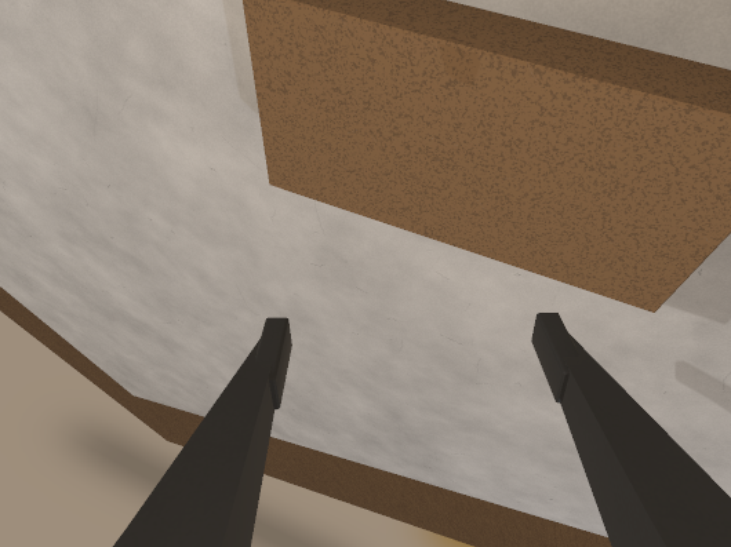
Determine whether the box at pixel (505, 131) is within 3 cm of the end-effector fingertips. (yes/no)
Answer: No.
pointing at the spot at pixel (418, 134): required horizontal and vertical move
I need it in cm. Leave out the unit. Positive means right and up.
Answer: (0.5, 3.7)
Along the approach direction, how far is the spot at pixel (418, 134) past the fingertips (cm)? Leave out the unit.
Answer: 5.3
